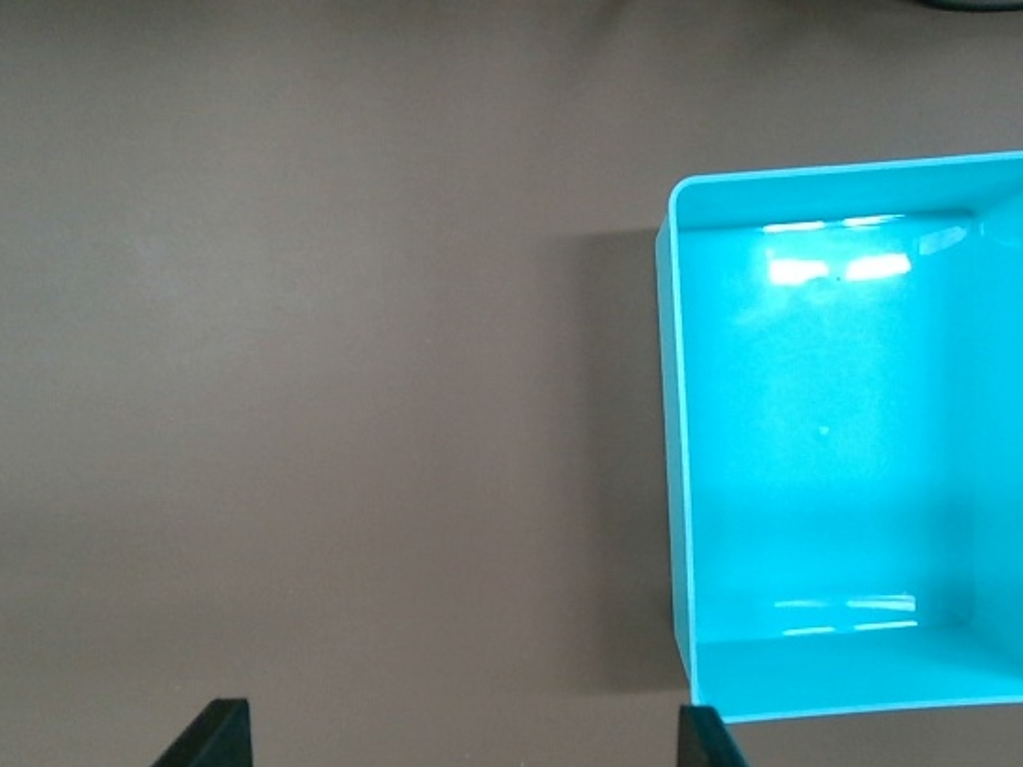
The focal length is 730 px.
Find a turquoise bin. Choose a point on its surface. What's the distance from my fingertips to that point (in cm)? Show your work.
Where the fingertips would meet: at (470, 720), depth ≈ 16.4 cm
Turquoise bin: at (880, 328), depth ≈ 50.7 cm
Ahead = object depth - fingertip depth = 50.7 - 16.4 = 34.3 cm
Right of the fingertips ≈ 26.4 cm
Down from the fingertips ≈ -14.8 cm
Distance = √(ahead² + right² + down²) = √(34.3² + 26.4² + (-14.8)²) = 45.7 cm
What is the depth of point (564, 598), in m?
0.533
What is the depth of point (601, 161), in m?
0.495
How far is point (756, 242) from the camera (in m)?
0.501
